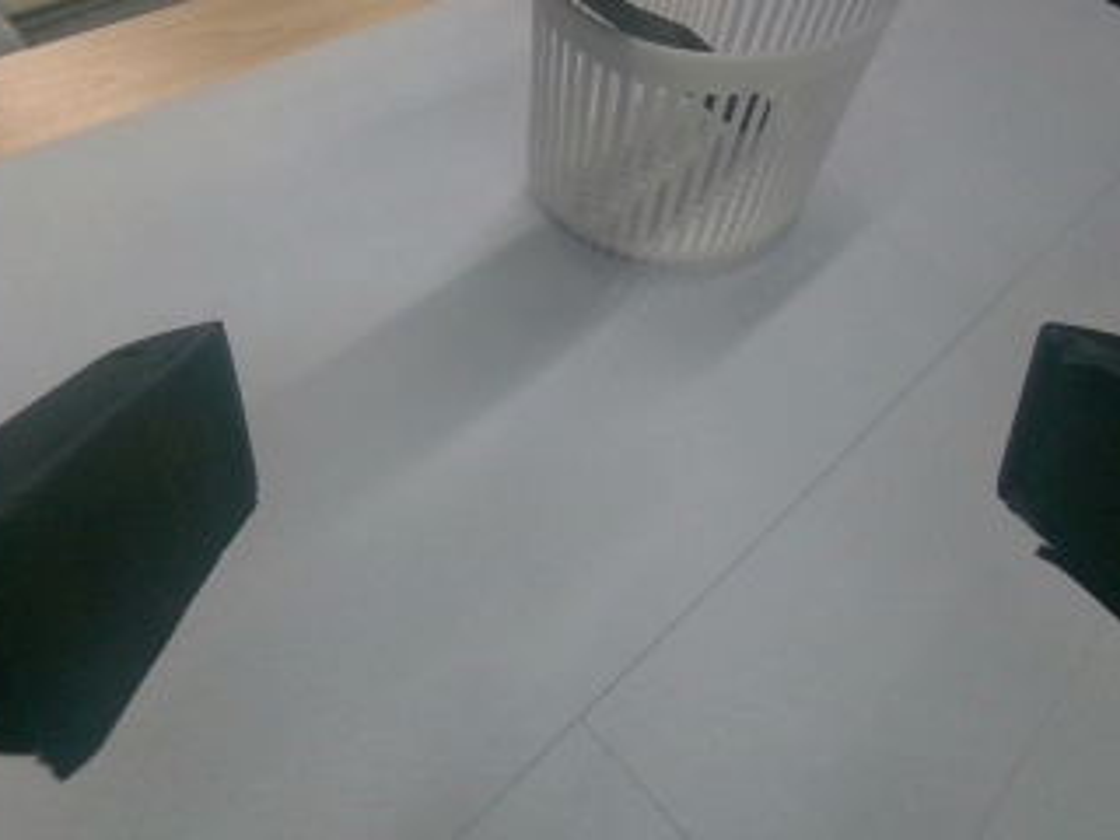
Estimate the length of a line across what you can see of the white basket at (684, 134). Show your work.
Physical size ≈ 11.0 cm
Edge pixels: (530, 131), (834, 131)
Apparent size = 834 - 530 = 304 px
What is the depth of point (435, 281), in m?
0.283
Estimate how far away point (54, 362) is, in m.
0.244
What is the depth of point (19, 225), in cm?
27.4
